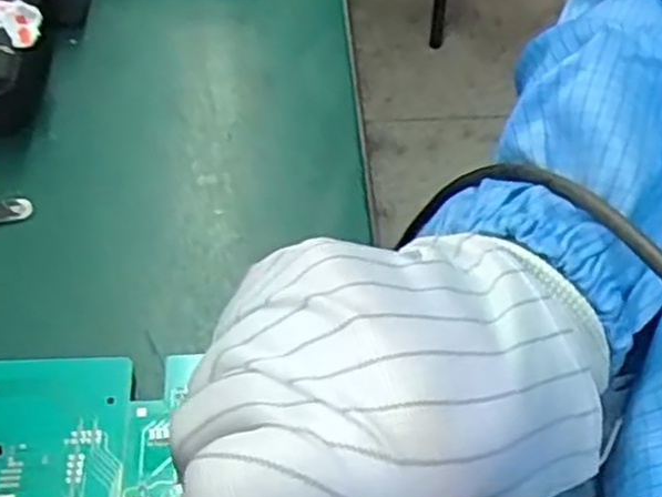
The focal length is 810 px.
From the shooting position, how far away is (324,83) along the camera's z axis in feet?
1.267

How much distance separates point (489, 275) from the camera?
0.218m

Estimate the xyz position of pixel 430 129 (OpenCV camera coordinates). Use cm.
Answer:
(16.9, -20.2, 138.4)

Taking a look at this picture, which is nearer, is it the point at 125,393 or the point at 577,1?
the point at 125,393

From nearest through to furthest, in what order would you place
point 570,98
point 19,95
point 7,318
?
point 570,98, point 7,318, point 19,95

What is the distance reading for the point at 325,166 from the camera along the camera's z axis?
1.145ft

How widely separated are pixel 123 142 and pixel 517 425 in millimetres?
244

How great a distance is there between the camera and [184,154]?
0.358 metres

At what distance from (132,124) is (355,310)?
22.6cm

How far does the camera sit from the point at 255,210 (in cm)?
34.0

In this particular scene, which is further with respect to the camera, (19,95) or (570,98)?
(19,95)

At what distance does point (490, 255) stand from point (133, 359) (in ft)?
0.457

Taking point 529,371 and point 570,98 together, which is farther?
point 570,98

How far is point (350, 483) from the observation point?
0.159 m

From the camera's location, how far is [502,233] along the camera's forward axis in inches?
9.29

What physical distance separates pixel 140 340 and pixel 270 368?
0.430 ft

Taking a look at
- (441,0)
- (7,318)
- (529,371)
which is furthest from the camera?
(441,0)

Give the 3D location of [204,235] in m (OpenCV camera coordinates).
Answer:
(-0.052, -0.005, 0.331)

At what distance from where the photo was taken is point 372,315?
7.09 inches

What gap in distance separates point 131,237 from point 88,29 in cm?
13.4

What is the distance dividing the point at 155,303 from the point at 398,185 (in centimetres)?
102.9

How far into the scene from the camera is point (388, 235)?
129.0cm

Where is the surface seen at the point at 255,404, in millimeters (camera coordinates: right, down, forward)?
(-16, 33, 173)
